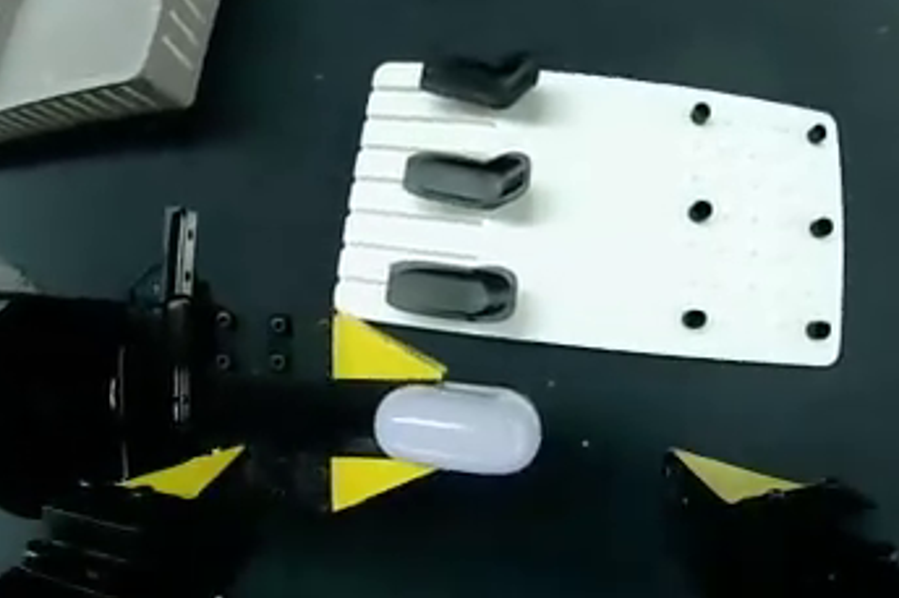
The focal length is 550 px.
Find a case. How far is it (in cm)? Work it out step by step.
Position in the image: (456, 432)
Endpoints: (374, 419), (543, 436)
Size in pixels = √((543 − 374)² + (436 − 419)²) = 170 px
True size ≈ 4.9 cm
Distance from the camera = focal length × true size / size in pixels = 550 × 4.9 / 170 = 15.9 cm
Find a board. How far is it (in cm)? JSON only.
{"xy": [659, 228], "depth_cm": 29.6}
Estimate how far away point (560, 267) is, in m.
0.30
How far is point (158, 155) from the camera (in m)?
0.36
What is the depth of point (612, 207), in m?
0.30
